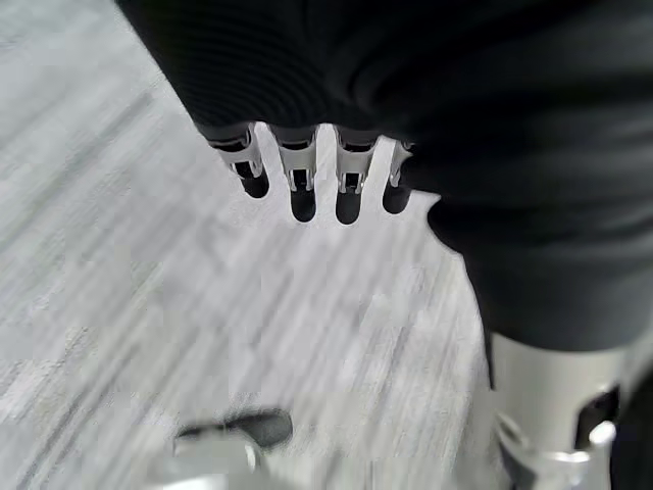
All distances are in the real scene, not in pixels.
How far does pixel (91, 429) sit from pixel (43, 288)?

A straight line from pixel (43, 288) to pixel (91, 429) would be 23.3 centimetres long.

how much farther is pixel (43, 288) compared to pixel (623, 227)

The range offset of pixel (43, 288) beyond pixel (623, 227) is 45.9 centimetres.

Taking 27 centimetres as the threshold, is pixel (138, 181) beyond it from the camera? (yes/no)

Yes.

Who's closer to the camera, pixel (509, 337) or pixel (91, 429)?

Of pixel (509, 337) and pixel (91, 429), the lower depth value goes to pixel (509, 337).

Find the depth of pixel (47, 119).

In camera coordinates, pixel (47, 119) has a depth of 57.2 centimetres.

